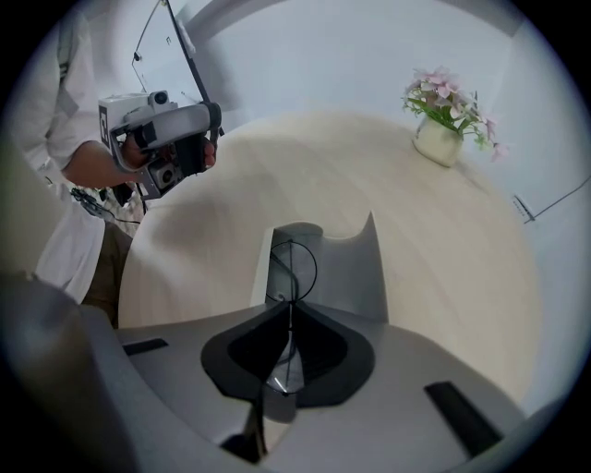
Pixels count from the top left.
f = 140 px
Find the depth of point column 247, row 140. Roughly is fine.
approx. 29cm
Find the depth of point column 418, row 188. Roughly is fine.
approx. 17cm
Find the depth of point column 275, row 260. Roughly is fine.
approx. 14cm
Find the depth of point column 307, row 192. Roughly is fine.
approx. 18cm
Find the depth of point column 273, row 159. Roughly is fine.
approx. 23cm
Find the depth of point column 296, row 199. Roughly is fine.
approx. 17cm
